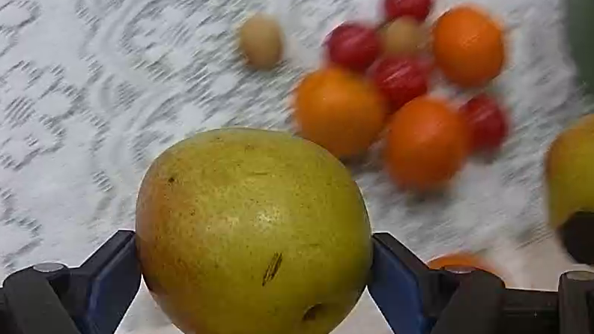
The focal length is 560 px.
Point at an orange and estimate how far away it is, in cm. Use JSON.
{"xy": [340, 112], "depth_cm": 24.9}
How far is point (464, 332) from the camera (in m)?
0.077
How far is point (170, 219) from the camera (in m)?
0.128
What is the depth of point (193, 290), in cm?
12.2
